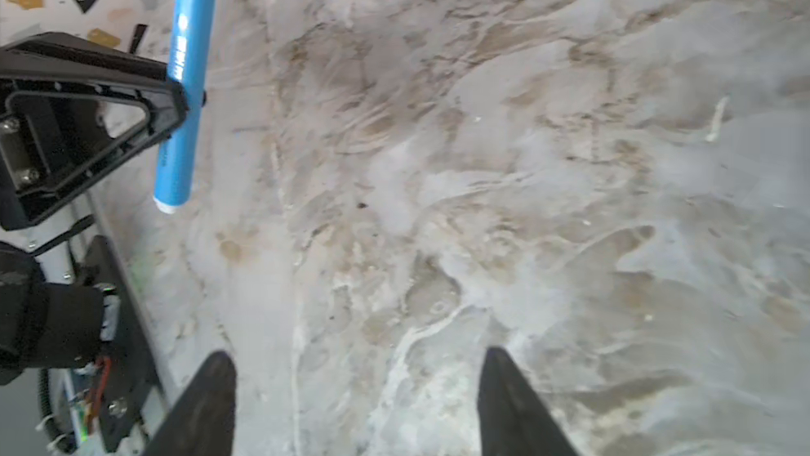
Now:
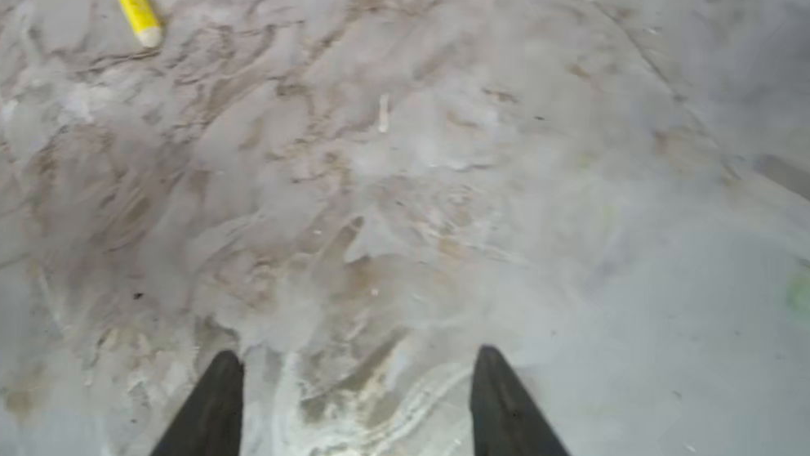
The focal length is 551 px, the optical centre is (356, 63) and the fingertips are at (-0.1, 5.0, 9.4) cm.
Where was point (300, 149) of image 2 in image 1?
[585, 125]
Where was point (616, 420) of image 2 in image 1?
out of view
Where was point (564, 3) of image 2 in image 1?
out of view
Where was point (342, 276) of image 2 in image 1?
[607, 282]
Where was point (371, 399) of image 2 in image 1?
[614, 430]
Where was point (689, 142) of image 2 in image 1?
out of view
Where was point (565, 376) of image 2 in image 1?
out of view
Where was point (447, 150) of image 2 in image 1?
out of view
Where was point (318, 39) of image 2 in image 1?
[640, 10]
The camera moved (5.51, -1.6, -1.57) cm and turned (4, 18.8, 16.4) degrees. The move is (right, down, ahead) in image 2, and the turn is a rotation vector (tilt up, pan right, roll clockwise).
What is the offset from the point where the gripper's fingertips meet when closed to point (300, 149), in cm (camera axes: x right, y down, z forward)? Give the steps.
In image 1: (585, 125)
Lens distortion: small
Corrected for the turn = (585, 125) rotated by (-4, -18.8, -16.4) degrees = (408, 120)
Parallax in x = 408 - 300 = 108 px
Pixels from centre = 408 - 356 = 52 px
Depth = (focal length × move right - pixels from centre × move ahead) / parallax = (551 × 5.51 - 52 × (-1.57)) / 108 = (3036.01 - (-81.64)) / 108 = 3117.65 / 108 = 28.9 cm
Right of the camera ≈ -2.9 cm
Down from the camera ≈ 4.2 cm
Offset = (right, down, depth) - fingertips = (-2.9, 4.2, 28.9) - (-0.1, 5.0, 9.4) = (-2.8, -0.8, 19.5) cm
Between the fingers? no
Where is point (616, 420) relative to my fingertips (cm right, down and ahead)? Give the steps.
In image 1: out of view, so can't triangulate
Depth ≈ 19.2 cm
Right of the camera ≈ 9.1 cm
Down from the camera ≈ 11.7 cm
Offset = (right, down, depth) - fingertips = (9.1, 11.7, 19.2) - (-0.1, 5.0, 9.4) = (9.2, 6.7, 9.8) cm
Between the fingers? no
